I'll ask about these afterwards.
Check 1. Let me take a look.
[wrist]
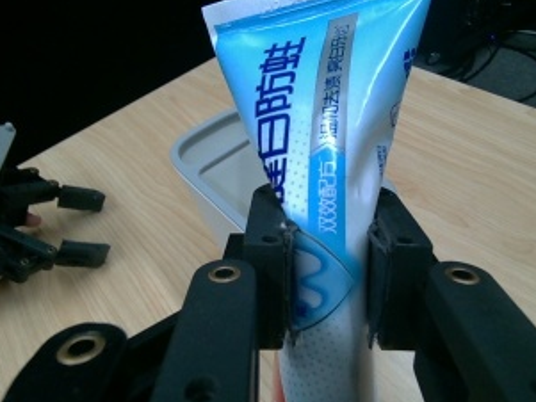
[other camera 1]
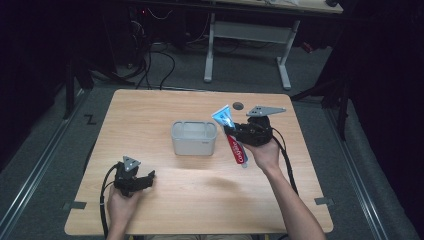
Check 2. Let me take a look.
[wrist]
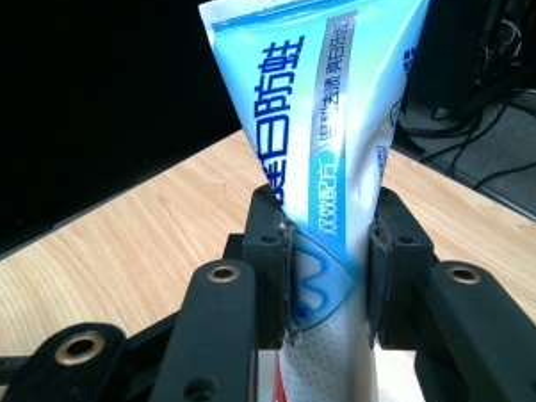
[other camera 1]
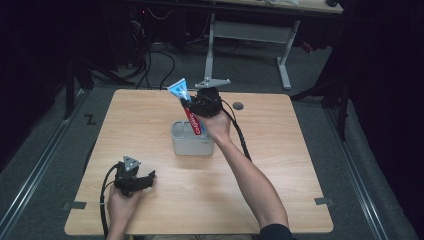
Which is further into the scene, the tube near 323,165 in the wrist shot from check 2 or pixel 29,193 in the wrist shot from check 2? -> Pixel 29,193 in the wrist shot from check 2
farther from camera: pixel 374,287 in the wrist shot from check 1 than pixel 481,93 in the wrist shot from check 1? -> No
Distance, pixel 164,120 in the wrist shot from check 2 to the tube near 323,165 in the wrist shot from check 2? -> About 74.3 cm
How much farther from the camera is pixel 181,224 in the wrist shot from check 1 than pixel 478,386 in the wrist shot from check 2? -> 31.9 cm
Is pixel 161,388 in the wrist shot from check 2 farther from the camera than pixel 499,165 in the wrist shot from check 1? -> No
